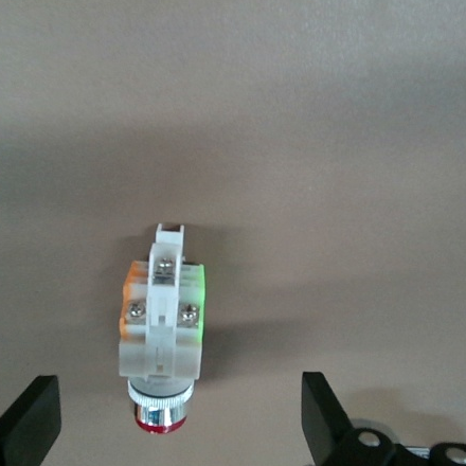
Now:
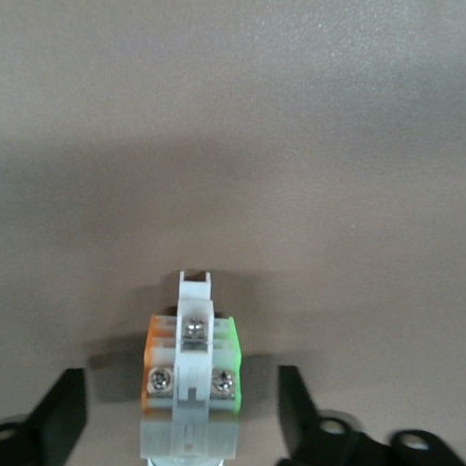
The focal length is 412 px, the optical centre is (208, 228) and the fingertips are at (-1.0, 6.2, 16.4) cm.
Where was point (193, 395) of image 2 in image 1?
[162, 322]
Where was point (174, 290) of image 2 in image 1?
[153, 240]
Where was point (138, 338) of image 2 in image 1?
[121, 281]
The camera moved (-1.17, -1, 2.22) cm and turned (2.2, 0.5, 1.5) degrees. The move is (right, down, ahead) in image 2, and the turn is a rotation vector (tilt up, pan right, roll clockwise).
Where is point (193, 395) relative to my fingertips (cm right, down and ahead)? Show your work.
In image 1: (162, 322)
Lens distortion: small
Without the rotation = (162, 322) rotated by (-2.2, -0.5, -1.5) degrees = (161, 340)
Disparity in y = 340 - 395 = -55 px
Pixels from centre = 340 - 228 = 112 px
Depth = (focal length * move down - pixels from centre * move ahead) / disparity = (412 * (-1) - 112 * 2.22) / (-55) = (-412 - 248.64) / (-55) = -660.64 / (-55) = 12.0 cm
Right of the camera = (x - centre x) * depth / focal length = (193 - 208) * 12.0 / 412 = -0.4 cm
Down from the camera = (y - centre y) * depth / focal length = (395 - 228) * 12.0 / 412 = 4.9 cm
From the fingertips = (right, down, depth) - fingertips = (-0.4, 4.9, 12.0) - (-1.0, 6.2, 16.4) = (0.6, -1.3, -4.4) cm
Is that point where the fingertips would close? maybe
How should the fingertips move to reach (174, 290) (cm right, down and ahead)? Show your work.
In image 1: (153, 240)
Lens distortion: small
Without the rotation = (153, 240) rotated by (-2.2, -0.5, -1.5) degrees = (150, 257)
Disparity in y = 257 - 290 = -33 px
Pixels from centre = 257 - 228 = 29 px
Depth = (focal length * move down - pixels from centre * move ahead) / disparity = (412 * (-1) - 29 * 2.22) / (-33) = (-412 - 64.38) / (-33) = -476.38 / (-33) = 14.4 cm
Right of the camera = (x - centre x) * depth / focal length = (174 - 208) * 14.4 / 412 = -1.2 cm
Down from the camera = (y - centre y) * depth / focal length = (290 - 228) * 14.4 / 412 = 2.2 cm
From the fingertips = (right, down, depth) - fingertips = (-1.2, 2.2, 14.4) - (-1.0, 6.2, 16.4) = (-0.2, -4.0, -2.0) cm
Is that point where the fingertips would close? no
